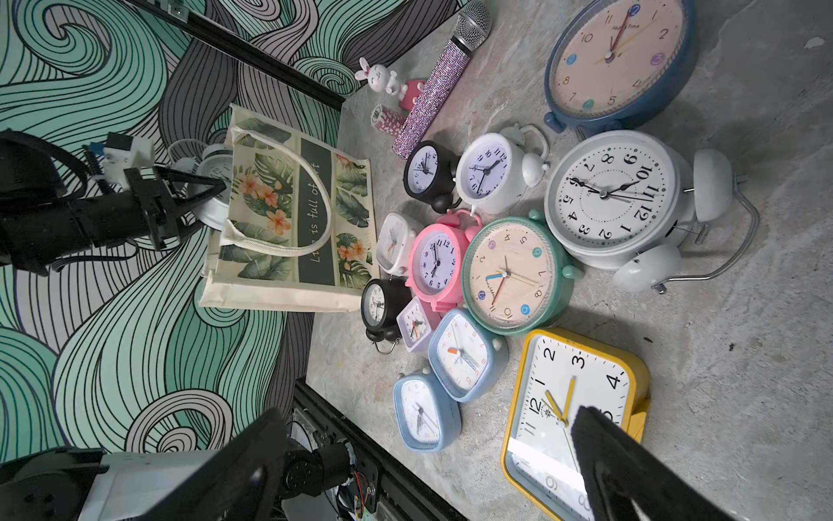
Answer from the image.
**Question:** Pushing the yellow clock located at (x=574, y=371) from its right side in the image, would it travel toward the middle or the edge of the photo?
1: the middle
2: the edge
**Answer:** 1: the middle

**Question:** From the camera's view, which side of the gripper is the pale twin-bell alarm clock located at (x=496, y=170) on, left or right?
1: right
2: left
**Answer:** 1: right

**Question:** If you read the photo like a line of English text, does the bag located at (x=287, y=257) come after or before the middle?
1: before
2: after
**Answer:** 1: before

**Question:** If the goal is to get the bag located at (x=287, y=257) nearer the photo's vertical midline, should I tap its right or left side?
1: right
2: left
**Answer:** 2: left

